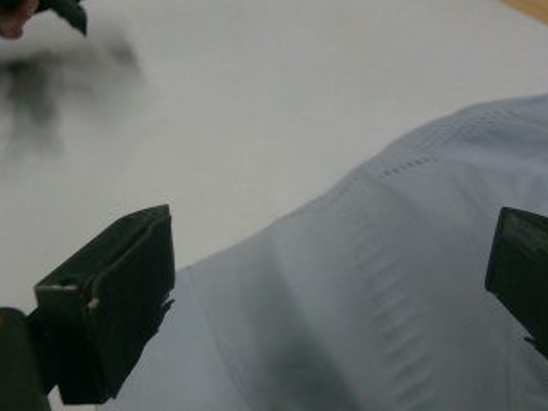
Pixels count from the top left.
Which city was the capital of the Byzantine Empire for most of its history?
Constantinople
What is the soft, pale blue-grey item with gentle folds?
A piece of fabric
Would the point at (357, 372) be more than 0.3 m from the camera in this shot?
no
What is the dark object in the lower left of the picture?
A gripper jaw
Is the point at (98, 59) farther from the camera than the pale blue fabric at (444, 257), or is it the other way around?
the point at (98, 59)
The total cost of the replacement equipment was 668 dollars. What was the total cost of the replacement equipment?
668 dollars
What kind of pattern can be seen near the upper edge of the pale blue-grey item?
It has rows of small dots resembling perforations.
